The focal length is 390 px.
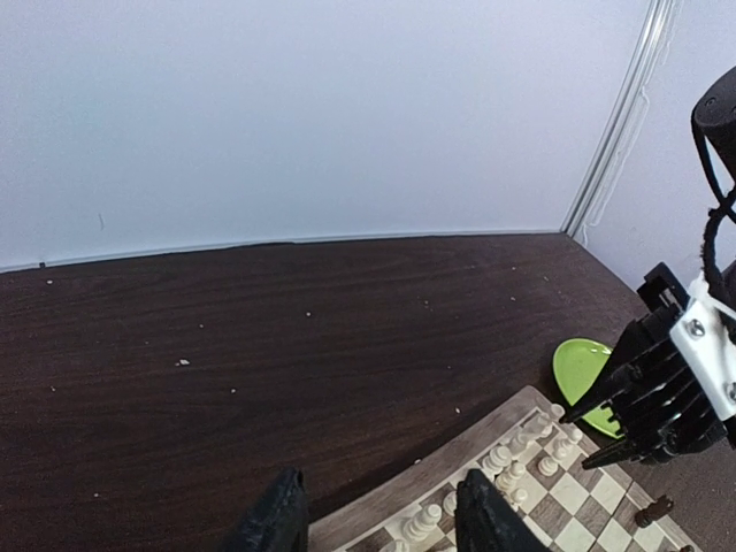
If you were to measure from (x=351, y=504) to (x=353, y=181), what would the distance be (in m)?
0.412

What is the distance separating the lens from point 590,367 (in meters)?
0.420

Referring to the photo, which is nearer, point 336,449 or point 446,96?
point 336,449

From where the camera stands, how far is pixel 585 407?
18.5 centimetres

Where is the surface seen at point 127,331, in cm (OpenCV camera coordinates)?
(-24.2, 4.3, 31.8)

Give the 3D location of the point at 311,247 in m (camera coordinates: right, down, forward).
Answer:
(-0.088, -0.052, 0.501)

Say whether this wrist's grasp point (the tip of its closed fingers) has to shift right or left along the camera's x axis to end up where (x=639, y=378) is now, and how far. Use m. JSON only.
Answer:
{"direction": "right", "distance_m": 0.080}

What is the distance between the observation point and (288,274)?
44.4cm

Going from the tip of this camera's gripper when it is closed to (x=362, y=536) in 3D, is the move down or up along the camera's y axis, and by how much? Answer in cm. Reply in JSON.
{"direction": "down", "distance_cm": 10.4}

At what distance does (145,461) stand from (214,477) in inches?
2.17

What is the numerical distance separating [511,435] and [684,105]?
71.6 centimetres

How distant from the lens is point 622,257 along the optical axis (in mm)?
713

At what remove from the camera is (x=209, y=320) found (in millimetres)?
359

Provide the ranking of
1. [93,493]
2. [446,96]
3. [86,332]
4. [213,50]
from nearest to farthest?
[93,493], [86,332], [213,50], [446,96]

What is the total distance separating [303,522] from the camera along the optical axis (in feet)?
0.291

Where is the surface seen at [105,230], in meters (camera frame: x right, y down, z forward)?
(-0.339, -0.070, 0.396)

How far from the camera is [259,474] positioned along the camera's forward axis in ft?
0.823

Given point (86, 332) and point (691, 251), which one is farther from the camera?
point (691, 251)

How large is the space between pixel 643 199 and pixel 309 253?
667 millimetres

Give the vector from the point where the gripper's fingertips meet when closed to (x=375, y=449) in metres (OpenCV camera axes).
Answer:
(-0.004, 0.076, 0.198)

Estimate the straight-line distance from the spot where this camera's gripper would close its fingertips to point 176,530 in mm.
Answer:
204

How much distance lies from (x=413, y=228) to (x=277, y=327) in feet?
1.047

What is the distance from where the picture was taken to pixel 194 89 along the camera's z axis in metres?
0.354

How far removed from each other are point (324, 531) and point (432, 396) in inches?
6.76

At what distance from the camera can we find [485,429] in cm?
29.9

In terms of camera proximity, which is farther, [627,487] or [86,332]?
[86,332]

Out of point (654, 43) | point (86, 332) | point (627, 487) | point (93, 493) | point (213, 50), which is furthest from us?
point (654, 43)
